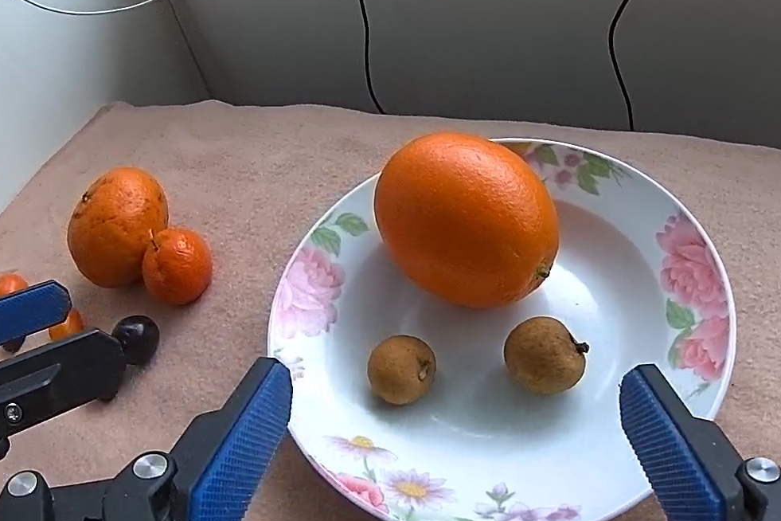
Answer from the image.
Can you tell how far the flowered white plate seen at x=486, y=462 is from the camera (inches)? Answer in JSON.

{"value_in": 6.1}

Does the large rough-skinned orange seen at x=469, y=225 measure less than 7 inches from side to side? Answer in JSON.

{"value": true}

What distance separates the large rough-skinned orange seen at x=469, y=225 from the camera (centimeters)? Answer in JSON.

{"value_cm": 17.1}

